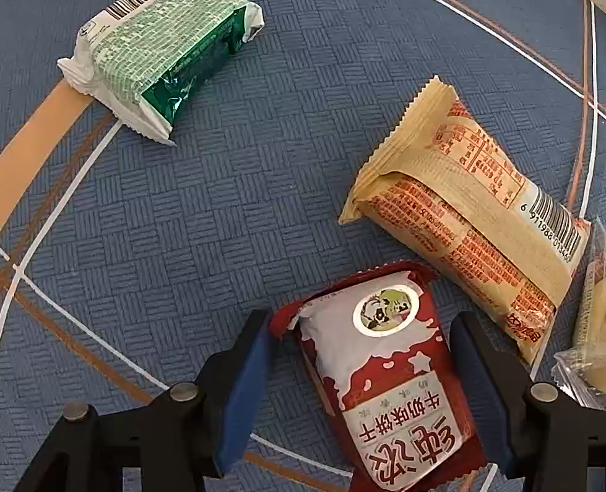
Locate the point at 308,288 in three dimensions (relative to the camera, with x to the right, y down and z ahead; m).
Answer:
(0.002, 0.014, 0.128)

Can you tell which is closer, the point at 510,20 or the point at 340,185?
the point at 340,185

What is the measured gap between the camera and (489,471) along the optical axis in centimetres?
12.0

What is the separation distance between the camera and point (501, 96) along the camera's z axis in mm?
155

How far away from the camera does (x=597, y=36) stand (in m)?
0.189

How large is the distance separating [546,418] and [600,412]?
0.015 m

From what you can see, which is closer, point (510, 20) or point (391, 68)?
point (391, 68)

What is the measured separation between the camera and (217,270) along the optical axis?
0.414 feet

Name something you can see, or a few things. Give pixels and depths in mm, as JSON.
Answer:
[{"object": "blue plaid tablecloth", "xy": [238, 200], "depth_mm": 132}, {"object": "yellow-orange biscuit packet", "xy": [470, 218], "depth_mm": 105}, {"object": "red-and-white biscuit packet", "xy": [393, 392], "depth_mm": 99}, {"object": "green-and-white snack packet", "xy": [164, 51], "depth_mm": 114}]

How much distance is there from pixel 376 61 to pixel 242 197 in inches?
3.33

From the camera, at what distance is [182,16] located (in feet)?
0.389

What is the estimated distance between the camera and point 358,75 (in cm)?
14.8

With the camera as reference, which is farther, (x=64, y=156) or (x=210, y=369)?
(x=64, y=156)

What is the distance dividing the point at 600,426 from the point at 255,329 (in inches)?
3.63

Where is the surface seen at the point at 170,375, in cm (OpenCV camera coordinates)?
(-4.5, 4.3, 11.7)

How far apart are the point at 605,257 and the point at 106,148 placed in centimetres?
21.8

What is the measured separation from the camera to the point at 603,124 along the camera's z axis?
164 mm

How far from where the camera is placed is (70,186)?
0.409 feet
